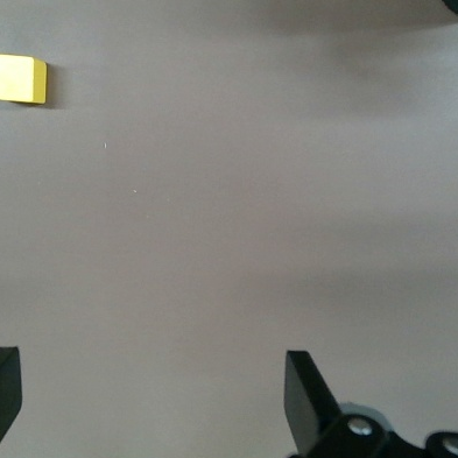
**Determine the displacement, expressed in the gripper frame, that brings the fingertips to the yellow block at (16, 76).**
0.175 m left, 0.155 m up, 0.359 m forward

